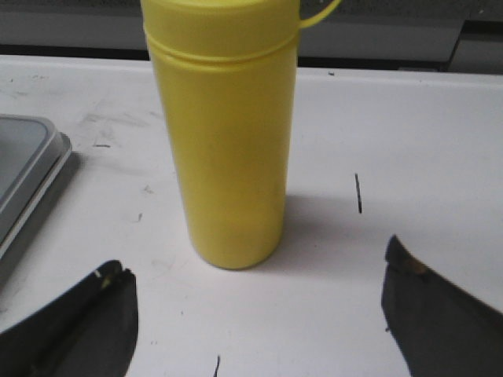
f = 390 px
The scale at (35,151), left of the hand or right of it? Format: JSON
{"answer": "left"}
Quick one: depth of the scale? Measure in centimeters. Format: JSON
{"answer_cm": 26.5}
